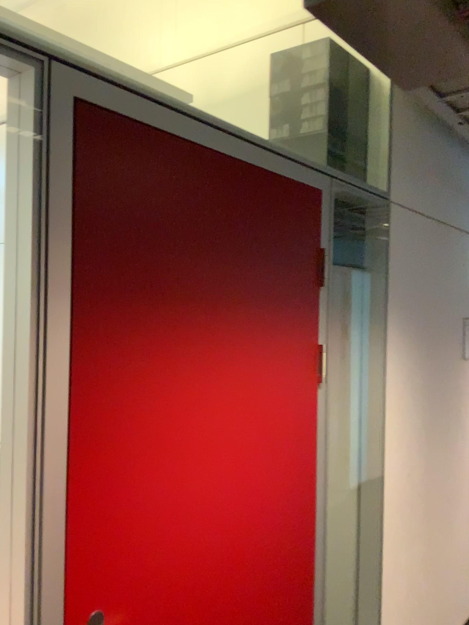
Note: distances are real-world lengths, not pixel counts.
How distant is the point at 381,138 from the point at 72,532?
6.10ft

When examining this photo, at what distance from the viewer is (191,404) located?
1.34m

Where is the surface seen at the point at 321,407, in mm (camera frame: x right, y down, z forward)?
(288, 313, 1909)

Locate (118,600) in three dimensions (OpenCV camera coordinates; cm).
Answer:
(-24, 58, 117)

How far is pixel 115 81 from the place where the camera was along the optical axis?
44.6 inches

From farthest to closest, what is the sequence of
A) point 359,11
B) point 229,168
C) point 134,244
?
point 229,168, point 134,244, point 359,11

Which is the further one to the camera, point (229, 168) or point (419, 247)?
point (419, 247)

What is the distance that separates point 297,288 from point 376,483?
0.99 m

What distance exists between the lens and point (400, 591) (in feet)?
7.97

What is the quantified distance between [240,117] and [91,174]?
1.86 m

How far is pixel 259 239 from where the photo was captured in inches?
60.9

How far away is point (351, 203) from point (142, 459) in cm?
138

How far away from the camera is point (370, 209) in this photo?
89.2 inches

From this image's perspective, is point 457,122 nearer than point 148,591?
No

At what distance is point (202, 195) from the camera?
4.45ft

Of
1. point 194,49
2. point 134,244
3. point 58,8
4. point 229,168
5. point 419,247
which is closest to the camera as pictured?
point 134,244

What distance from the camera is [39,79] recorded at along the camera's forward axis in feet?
3.31

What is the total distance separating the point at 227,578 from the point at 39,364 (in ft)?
2.65

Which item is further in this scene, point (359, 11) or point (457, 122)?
point (457, 122)

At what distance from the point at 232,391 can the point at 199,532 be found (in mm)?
345

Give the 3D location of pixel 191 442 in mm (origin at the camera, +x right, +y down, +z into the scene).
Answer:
(-100, 304, 1346)

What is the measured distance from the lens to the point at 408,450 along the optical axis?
249 centimetres

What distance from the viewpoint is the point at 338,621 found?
2151 millimetres
